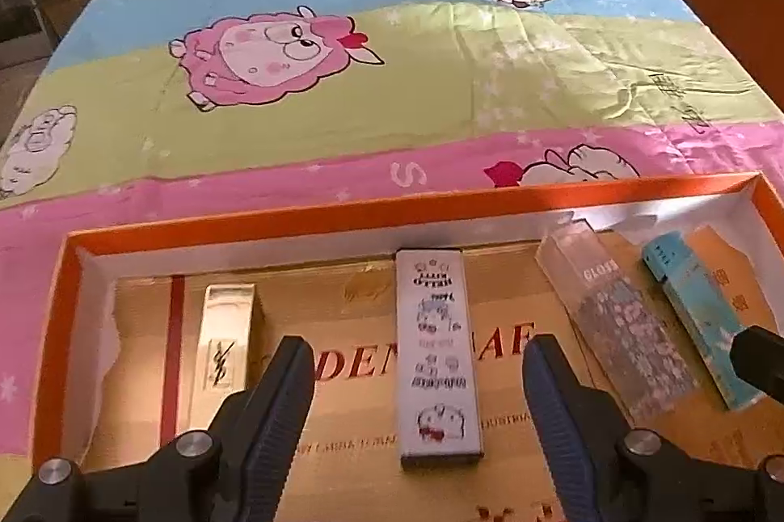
(1) If the gold box at pixel (225, 349) must leave the photo by the nearest side, which way does it travel, right or left?
Solution: left
(2) Is the right half of the image free of the part of the teal box at pixel (694, 317)?
Solution: no
